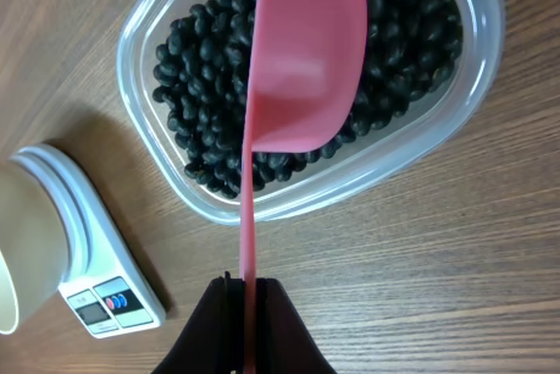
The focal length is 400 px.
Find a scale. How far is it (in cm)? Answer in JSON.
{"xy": [109, 295], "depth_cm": 39.6}
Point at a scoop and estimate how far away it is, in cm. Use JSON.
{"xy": [312, 7], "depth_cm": 12.1}
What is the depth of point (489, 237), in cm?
19.7
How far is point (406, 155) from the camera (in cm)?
13.6
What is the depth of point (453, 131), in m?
0.126
